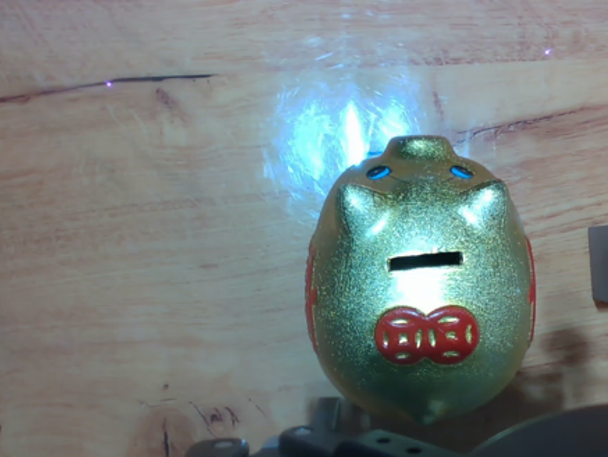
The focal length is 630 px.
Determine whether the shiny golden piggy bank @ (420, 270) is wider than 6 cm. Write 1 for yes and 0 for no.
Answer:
1
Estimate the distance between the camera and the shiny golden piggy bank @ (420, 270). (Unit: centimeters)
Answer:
Maybe 30.7 cm.
